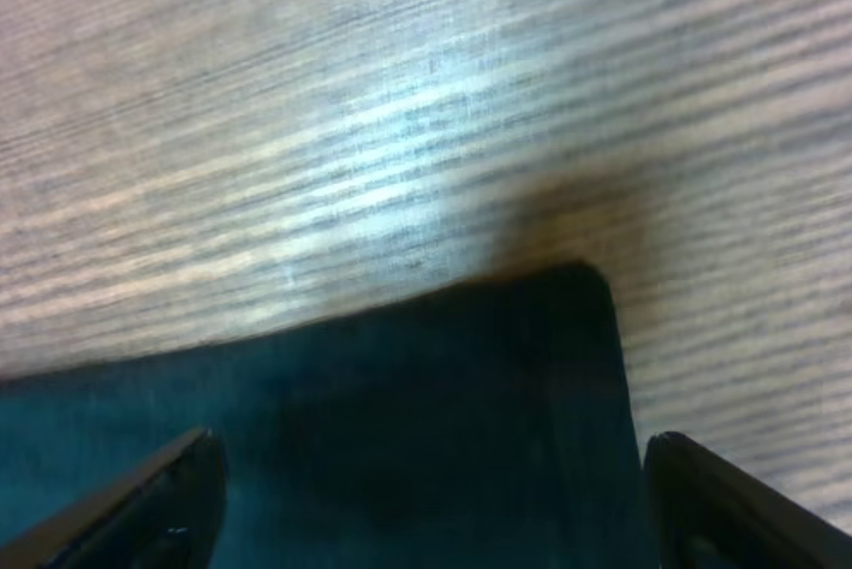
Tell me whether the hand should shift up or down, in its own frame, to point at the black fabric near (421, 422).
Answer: down
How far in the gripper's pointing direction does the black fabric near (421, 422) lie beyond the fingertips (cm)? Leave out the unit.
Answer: 3.4
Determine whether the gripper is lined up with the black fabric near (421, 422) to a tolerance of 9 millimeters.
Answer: No.
